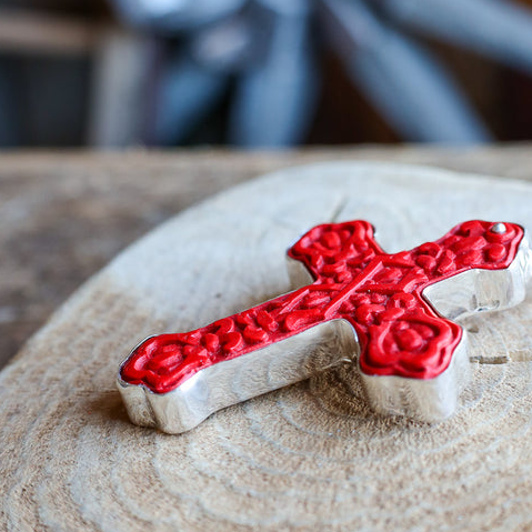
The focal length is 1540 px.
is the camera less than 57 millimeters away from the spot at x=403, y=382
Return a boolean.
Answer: false
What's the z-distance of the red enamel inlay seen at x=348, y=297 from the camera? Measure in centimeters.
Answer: 14.7 centimeters
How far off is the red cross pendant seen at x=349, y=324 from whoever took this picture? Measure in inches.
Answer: 5.6 inches
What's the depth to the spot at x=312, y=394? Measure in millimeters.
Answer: 144 millimeters
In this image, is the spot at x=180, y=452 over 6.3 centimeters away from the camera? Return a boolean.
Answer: true
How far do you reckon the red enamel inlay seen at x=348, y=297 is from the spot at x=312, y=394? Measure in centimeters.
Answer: 1.0 centimeters
